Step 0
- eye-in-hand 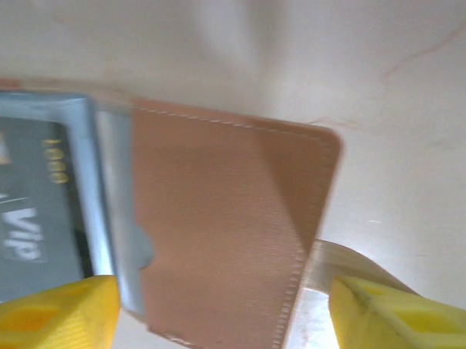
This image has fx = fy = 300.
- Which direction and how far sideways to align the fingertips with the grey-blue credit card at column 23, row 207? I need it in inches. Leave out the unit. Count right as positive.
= -2.7
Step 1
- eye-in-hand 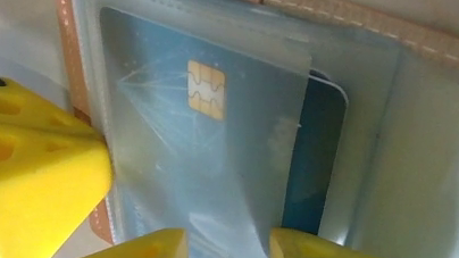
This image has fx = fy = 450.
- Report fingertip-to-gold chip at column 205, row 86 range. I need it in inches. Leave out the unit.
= 1.4
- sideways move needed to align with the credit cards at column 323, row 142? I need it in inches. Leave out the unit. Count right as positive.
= 0.7
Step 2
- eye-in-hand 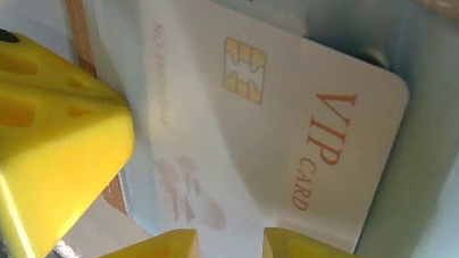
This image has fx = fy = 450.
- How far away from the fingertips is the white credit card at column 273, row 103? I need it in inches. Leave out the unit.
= 1.3
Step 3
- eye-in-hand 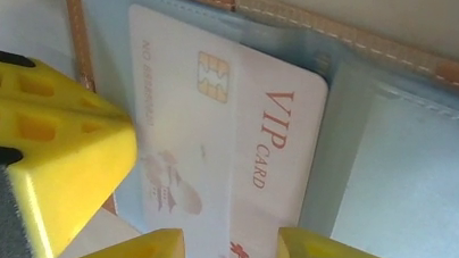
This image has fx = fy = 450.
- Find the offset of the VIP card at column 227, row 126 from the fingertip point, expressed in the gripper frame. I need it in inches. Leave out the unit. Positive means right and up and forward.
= (0.0, 0.6, 1.0)
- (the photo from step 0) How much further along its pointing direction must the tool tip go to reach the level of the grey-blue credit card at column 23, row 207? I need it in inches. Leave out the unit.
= 0.7
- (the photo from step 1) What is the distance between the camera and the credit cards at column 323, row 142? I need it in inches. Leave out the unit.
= 3.3
